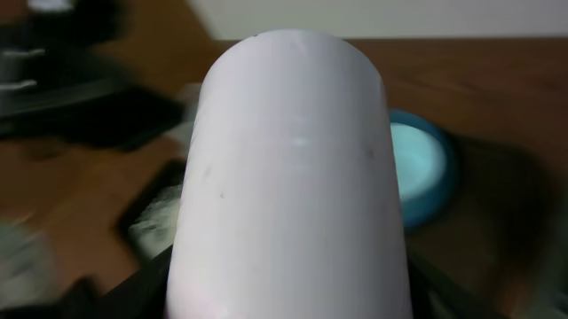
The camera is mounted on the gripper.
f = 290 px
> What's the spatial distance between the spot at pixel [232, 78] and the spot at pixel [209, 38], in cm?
105.6
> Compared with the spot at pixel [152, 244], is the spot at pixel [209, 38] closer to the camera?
no
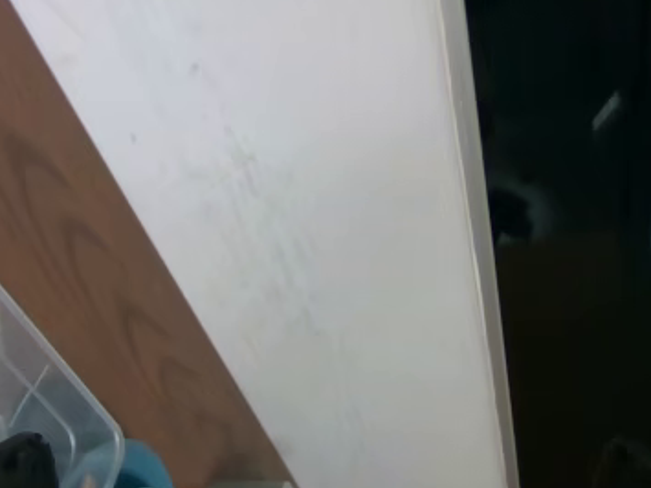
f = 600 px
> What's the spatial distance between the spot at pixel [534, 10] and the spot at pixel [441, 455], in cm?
70.4
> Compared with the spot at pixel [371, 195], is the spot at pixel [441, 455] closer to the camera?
no
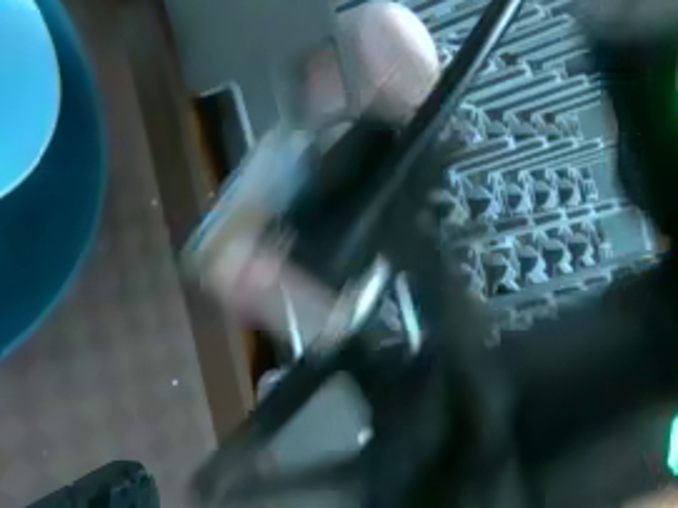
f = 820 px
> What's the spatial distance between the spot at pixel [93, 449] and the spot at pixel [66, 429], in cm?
1.4
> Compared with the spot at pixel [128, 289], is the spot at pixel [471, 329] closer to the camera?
yes
